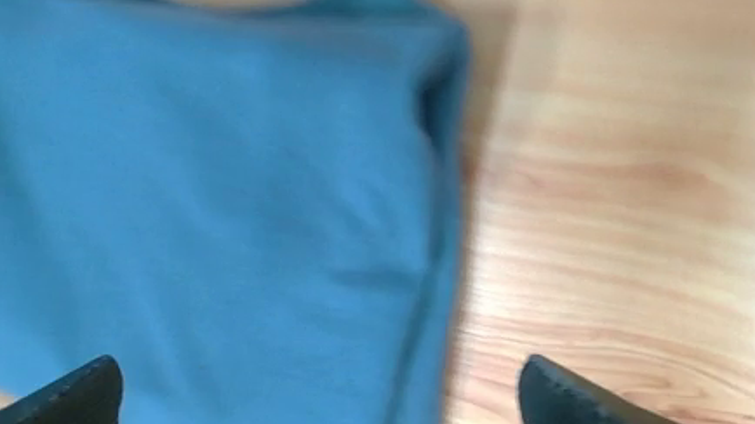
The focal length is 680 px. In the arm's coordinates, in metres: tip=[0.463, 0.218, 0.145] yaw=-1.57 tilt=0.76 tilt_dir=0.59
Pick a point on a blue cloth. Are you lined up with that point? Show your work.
Blue cloth: pixel (204, 197)
Going straight down, the gripper lands at: (472, 268)
Gap right in the image ~ -0.100 m
Gap up in the image ~ 0.023 m
Image right, in the arm's axes = (cos(yaw), sin(yaw)) = (cos(-1.57), sin(-1.57)) = (0.001, -1.000)
Image up, in the arm's axes = (-sin(yaw), cos(yaw)) = (1.000, 0.001)
Move = gap right * image right + gap up * image up = -0.100 * (0.001, -1.000) + 0.023 * (1.000, 0.001) = (0.023, 0.100) m
Goal = tip + move = (0.463, 0.218) + (0.023, 0.100) = (0.486, 0.318) m
Distance to move = sqrt(0.023**2 + 0.100**2) = 0.103 m
Lined up (within 0.02 m)? 0.103 >= 0.02, so no
